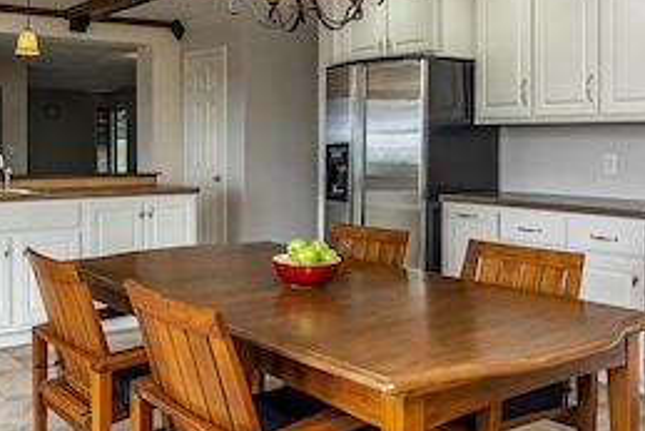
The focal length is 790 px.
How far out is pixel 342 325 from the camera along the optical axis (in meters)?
2.08

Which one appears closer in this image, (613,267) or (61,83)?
(613,267)

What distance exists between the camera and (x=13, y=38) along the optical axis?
7575 millimetres

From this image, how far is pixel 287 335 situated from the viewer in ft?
6.47

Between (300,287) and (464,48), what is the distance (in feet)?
9.52

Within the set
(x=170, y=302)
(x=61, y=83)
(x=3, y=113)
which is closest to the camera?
(x=170, y=302)

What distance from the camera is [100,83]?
39.8 ft

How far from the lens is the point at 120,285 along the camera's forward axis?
2.55 metres

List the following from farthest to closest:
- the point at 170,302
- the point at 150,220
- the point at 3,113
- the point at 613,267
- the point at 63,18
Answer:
the point at 3,113, the point at 63,18, the point at 150,220, the point at 613,267, the point at 170,302

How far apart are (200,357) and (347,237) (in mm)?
1664

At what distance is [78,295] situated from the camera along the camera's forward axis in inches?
92.4

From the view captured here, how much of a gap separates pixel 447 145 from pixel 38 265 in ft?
9.62

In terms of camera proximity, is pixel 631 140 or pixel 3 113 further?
pixel 3 113

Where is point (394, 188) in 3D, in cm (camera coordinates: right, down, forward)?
(43, -18, 491)

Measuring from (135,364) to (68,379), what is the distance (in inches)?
12.6

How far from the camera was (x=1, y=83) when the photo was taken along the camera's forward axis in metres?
9.54

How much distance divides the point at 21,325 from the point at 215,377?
3.22 metres

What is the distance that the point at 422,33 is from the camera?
490cm

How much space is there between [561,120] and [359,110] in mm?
1224

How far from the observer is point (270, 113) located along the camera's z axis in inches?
272

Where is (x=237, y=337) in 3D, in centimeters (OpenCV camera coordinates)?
(-22, 31, 202)

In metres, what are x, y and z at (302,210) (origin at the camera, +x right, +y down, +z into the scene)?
(-0.21, -0.06, 7.31)

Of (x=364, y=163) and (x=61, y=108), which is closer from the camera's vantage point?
(x=364, y=163)
